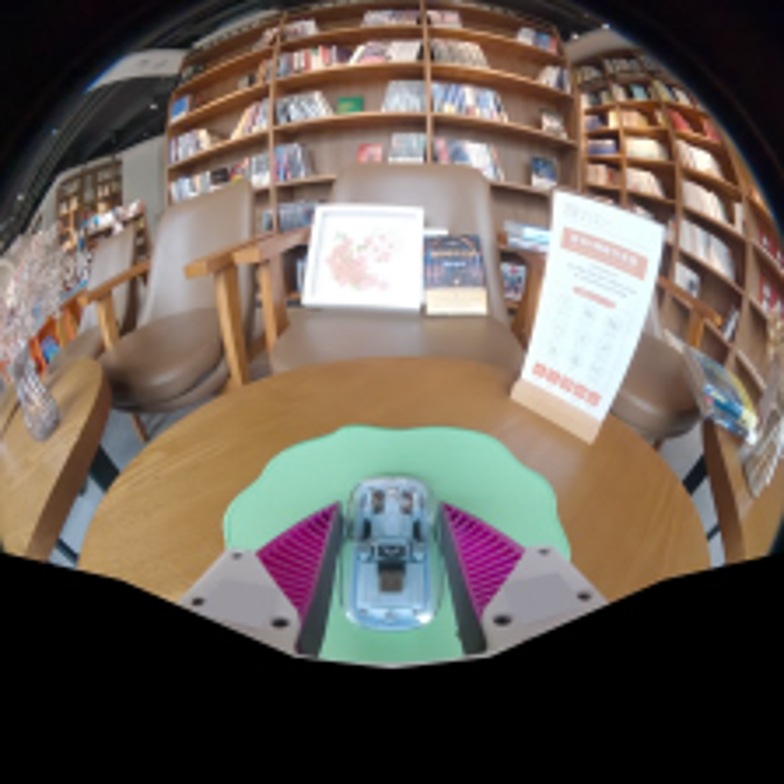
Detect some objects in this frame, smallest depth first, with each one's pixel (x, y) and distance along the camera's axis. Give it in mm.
white sign board: [603, 264], 196 mm
green placemat: [477, 474], 237 mm
brown leather chair: [173, 358], 580 mm
magazine: [453, 267], 721 mm
white picture frame: [369, 257], 740 mm
brown leather chair: [456, 197], 742 mm
dark blue book: [544, 169], 1293 mm

